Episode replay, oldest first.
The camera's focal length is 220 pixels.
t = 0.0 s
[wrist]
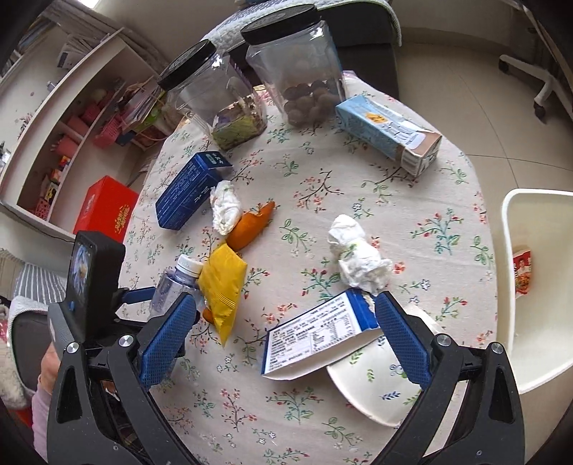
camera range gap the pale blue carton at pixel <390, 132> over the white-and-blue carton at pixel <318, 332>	0.04 m
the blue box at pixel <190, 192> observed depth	0.28 m
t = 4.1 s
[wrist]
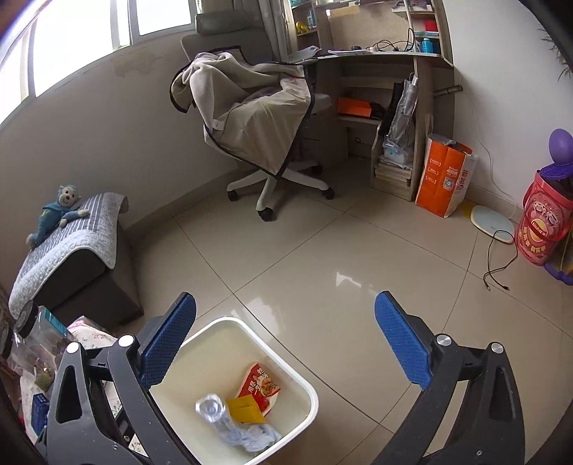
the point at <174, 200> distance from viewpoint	1.17 m
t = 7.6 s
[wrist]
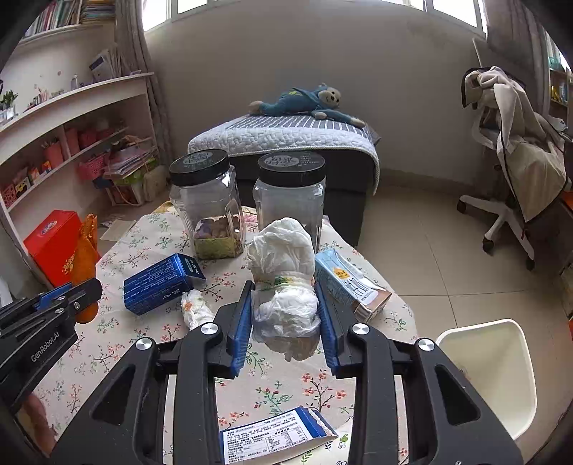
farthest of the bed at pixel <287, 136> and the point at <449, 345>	the bed at pixel <287, 136>
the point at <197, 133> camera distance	1.15 m
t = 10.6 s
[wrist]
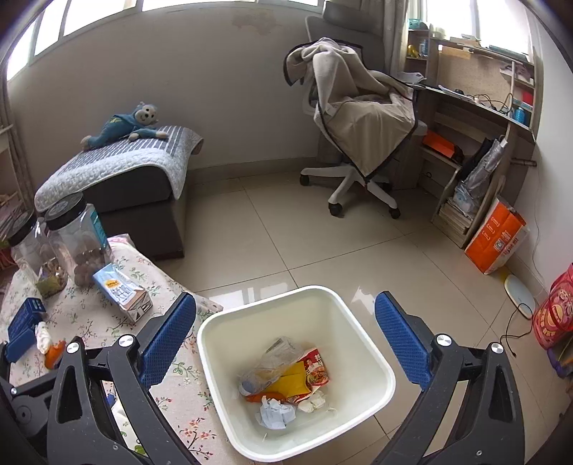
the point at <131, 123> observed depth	0.64 m
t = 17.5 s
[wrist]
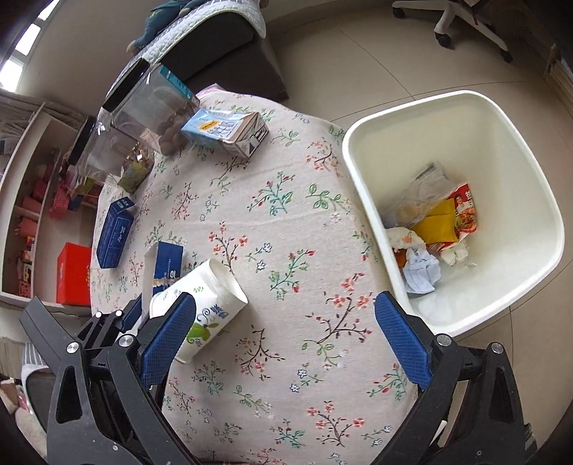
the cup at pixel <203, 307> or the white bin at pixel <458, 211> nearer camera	the cup
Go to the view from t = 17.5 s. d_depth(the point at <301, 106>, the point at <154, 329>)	0.50 m
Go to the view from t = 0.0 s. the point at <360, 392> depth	0.12 m
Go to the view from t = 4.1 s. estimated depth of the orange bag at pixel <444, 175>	0.73 m
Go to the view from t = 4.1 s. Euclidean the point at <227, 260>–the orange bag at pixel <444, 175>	0.96 m
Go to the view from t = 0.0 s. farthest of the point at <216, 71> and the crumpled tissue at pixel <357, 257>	the point at <216, 71>
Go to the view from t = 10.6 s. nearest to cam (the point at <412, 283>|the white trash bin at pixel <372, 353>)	the white trash bin at pixel <372, 353>
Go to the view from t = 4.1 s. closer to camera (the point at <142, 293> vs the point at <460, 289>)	the point at <460, 289>
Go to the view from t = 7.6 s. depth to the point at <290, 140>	0.53 m
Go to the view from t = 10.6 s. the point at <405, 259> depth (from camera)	0.81 m
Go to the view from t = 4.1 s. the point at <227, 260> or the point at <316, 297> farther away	the point at <227, 260>
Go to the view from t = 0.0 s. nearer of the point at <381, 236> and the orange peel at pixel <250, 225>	the point at <381, 236>
